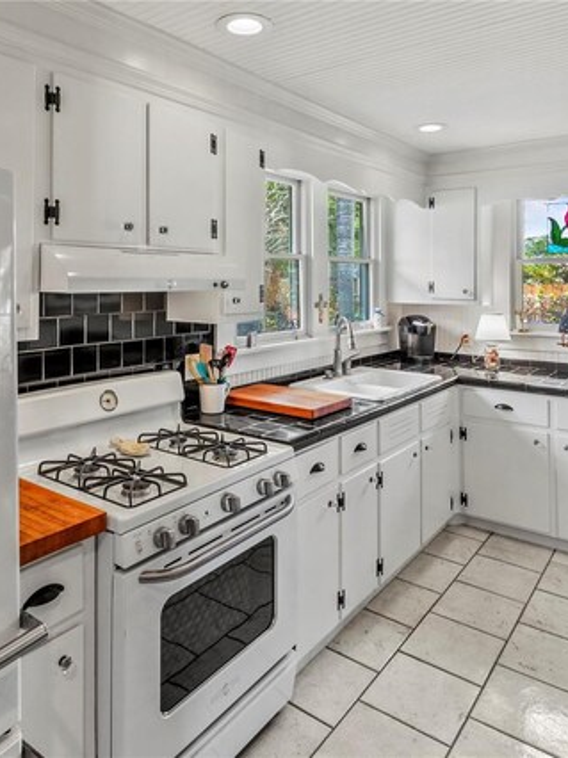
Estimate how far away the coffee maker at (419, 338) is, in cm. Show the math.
Edges: (417, 314), (417, 363)
Real size ~ 34.9 cm
Apparent size = 363 - 314 = 49 px
Focal length ~ 590 px
Depth = focal length * real size / apparent size = 590 * 34.9 / 49 = 420.2 cm
